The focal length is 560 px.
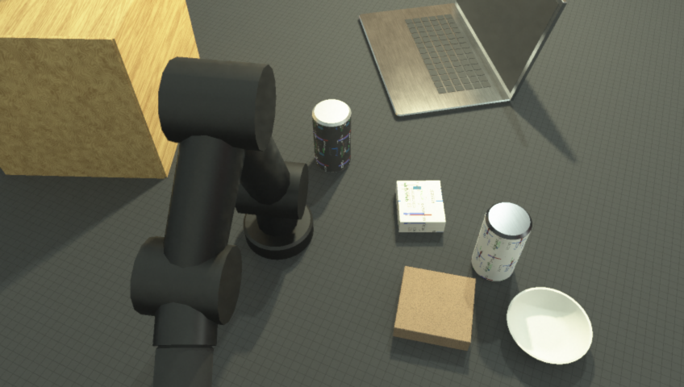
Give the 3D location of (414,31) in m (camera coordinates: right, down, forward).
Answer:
(0.163, -0.364, 1.263)

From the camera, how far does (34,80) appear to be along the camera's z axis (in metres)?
0.842

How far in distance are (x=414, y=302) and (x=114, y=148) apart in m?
0.562

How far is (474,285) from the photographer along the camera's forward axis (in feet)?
2.734

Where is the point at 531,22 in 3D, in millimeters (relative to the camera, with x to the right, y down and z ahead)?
(354, -320, 1045)

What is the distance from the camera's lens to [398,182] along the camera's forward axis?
37.83 inches

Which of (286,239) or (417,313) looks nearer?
(417,313)

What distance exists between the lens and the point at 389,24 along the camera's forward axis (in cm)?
128.3

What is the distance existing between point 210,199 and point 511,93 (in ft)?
2.474

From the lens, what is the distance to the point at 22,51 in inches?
31.52

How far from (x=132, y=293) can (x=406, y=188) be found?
509mm

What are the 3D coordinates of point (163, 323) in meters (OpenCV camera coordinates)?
(-0.183, 0.133, 0.573)

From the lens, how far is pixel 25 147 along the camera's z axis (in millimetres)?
959

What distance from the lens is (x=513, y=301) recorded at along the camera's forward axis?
2.676 ft

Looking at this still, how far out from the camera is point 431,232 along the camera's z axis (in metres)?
0.930

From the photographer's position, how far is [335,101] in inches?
37.54

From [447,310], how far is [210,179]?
1.383 feet

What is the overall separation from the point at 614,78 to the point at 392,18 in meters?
0.497

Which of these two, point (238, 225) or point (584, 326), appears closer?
point (584, 326)

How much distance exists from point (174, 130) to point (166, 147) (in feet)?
1.606

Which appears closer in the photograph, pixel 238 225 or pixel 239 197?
pixel 239 197
